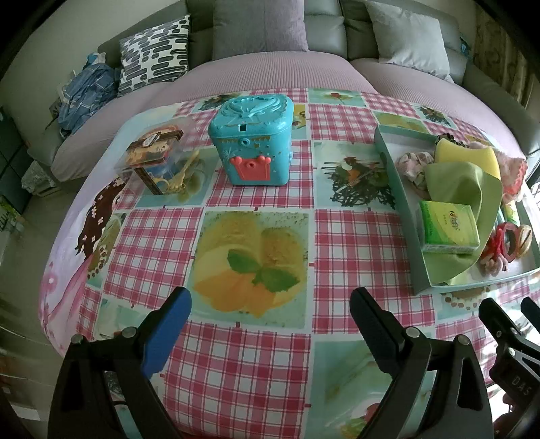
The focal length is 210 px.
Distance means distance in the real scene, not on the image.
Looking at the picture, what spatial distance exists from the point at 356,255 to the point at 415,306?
0.078 m

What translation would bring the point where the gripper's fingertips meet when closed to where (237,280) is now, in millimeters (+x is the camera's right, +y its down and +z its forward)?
(-28, 9, 51)

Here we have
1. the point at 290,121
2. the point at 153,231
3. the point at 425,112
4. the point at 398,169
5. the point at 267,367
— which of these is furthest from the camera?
the point at 425,112

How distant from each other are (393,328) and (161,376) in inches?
7.44

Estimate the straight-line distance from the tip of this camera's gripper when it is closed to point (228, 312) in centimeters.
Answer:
6.1

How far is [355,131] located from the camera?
27.4 cm

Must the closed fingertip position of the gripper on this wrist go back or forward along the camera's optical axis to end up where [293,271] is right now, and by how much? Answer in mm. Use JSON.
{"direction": "forward", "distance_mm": 50}

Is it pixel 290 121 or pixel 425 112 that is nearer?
pixel 290 121

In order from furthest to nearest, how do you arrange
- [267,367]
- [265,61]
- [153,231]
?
[265,61] > [153,231] > [267,367]

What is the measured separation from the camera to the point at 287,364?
138 mm

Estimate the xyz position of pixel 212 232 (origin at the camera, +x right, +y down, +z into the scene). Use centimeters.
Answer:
(-5.9, 0.1, 21.1)

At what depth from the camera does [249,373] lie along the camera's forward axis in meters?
0.137

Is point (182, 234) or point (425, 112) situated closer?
point (182, 234)

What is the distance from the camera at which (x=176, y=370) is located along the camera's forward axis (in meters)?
0.140

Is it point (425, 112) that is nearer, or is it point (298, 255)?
point (298, 255)

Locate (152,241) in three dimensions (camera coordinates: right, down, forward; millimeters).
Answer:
(-137, 11, 215)

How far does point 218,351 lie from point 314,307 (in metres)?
0.089

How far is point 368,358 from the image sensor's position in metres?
0.131

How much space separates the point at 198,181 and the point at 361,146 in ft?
0.759

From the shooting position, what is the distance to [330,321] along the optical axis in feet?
0.503

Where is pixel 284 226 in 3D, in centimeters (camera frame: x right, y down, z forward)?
(1.5, -0.6, 20.6)

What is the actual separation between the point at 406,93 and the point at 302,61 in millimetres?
343

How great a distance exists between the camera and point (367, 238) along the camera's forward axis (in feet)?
0.615

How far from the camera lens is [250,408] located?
0.119 metres

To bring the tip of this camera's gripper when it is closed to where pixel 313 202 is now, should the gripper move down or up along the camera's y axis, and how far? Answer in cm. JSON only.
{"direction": "up", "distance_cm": 6.6}

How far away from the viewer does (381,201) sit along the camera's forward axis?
206 millimetres

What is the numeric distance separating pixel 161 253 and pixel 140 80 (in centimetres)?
97.8
